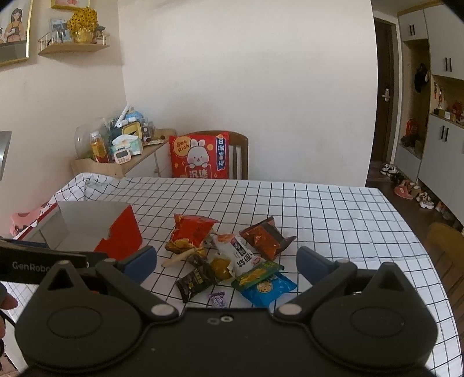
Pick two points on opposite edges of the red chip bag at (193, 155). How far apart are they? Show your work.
True size ~ 34.0 cm
Edges: (170, 155), (228, 155)
Size in the image = 228 - 170 = 58 px
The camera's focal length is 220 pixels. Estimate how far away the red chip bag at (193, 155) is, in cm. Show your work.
Distance from the camera = focal length * true size / size in the image = 220 * 34.0 / 58 = 129.0 cm
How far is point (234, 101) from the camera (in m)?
1.179
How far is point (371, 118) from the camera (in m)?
1.047
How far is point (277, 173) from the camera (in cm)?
135.2
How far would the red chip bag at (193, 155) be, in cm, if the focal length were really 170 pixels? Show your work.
Distance from the camera = focal length * true size / size in the image = 170 * 34.0 / 58 = 99.7 cm
